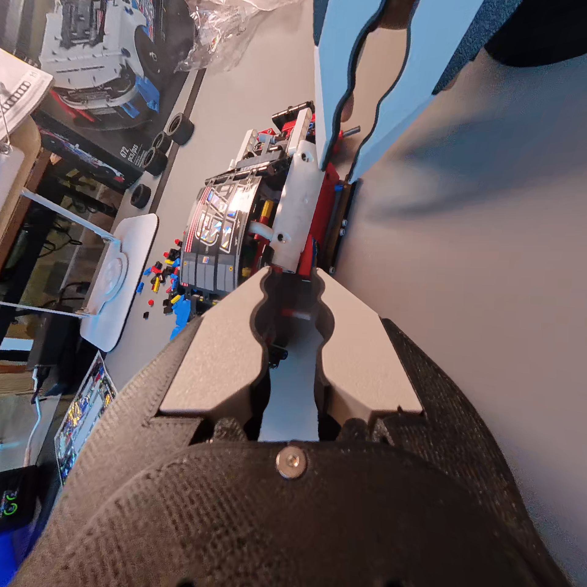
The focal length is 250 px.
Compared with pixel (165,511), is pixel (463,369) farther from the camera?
Yes
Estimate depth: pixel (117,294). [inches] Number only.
15.6
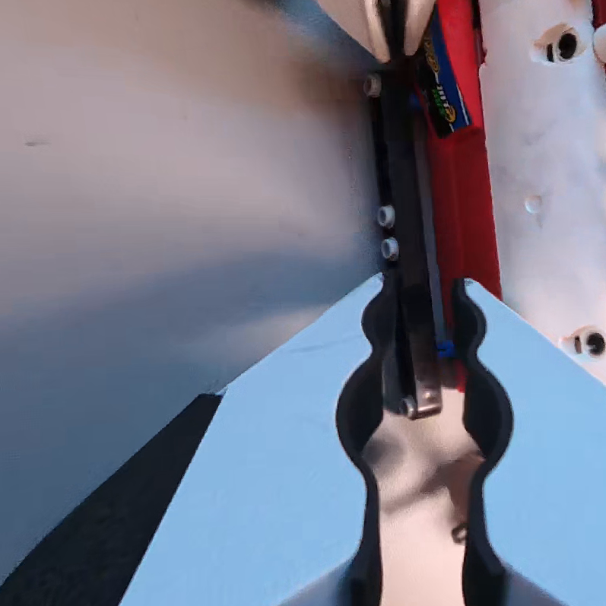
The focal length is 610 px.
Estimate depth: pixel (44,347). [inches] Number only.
5.0
